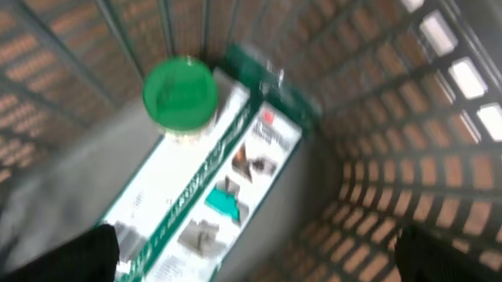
**Need the left-right offset of the green-lidded jar at 180,89 wrt the fingertips. [centimeters]**
left: 6.8cm

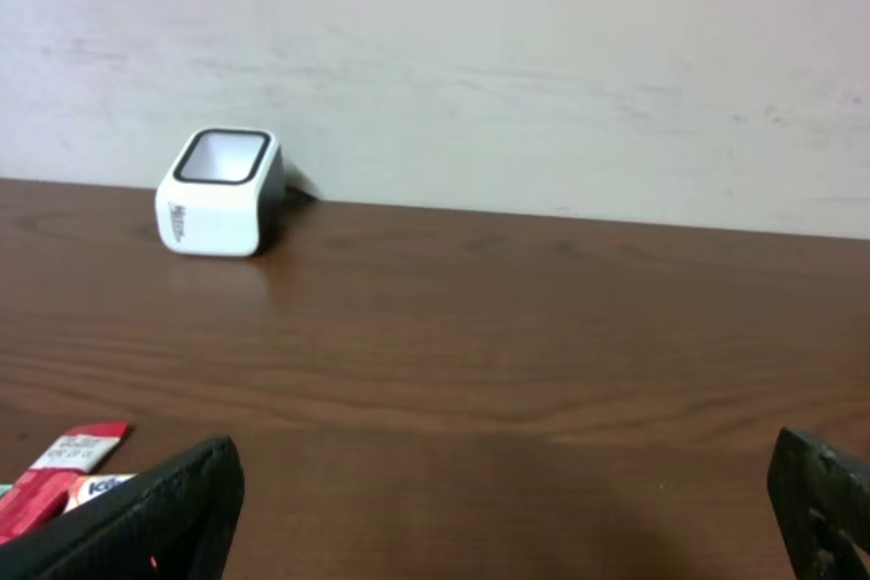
**Need the left-right offset of the red packet at 29,505 wrt the fingertips. [centimeters]**
left: 22.3cm

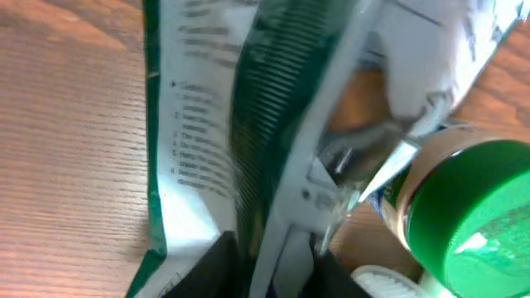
**Need the left-right offset of the green-lidded jar at 453,206 wrt the fingertips. [centimeters]**
right: 6.8cm

